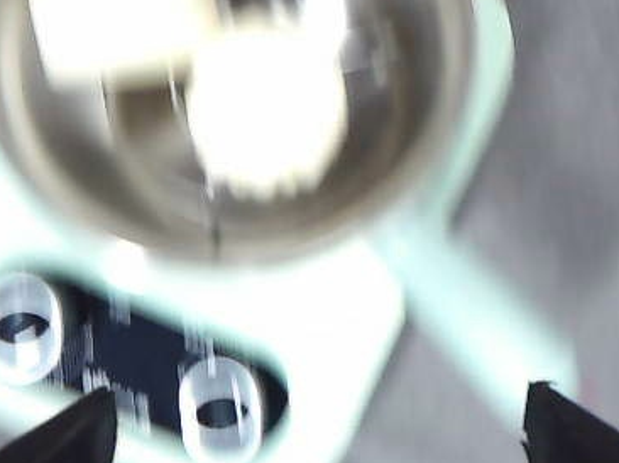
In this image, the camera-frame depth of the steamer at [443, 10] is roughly 0.237 metres.
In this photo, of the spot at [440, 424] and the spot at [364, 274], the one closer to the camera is the spot at [364, 274].
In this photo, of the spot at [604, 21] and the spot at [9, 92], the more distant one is the spot at [604, 21].
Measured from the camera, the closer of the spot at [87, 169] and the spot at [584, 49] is the spot at [87, 169].
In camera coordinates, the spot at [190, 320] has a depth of 0.313 metres.
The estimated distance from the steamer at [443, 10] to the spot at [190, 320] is 0.158 metres.
